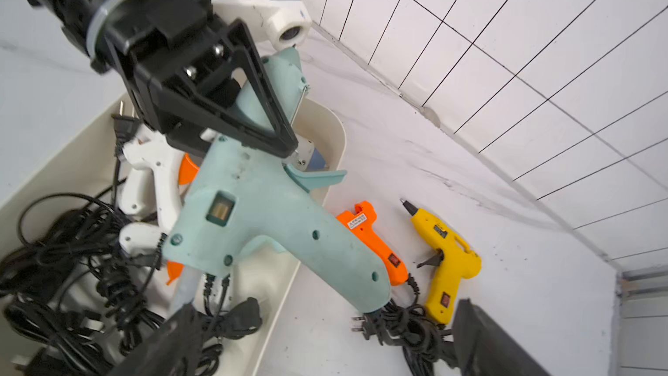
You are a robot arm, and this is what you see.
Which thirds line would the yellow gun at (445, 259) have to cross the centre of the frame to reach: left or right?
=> left
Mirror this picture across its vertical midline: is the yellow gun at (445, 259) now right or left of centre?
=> left
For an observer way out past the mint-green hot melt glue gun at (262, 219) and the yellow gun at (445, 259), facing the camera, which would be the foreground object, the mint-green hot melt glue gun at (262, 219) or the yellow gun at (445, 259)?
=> the yellow gun
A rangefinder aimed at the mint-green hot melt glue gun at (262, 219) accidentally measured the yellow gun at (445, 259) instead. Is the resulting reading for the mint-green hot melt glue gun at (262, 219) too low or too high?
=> too high
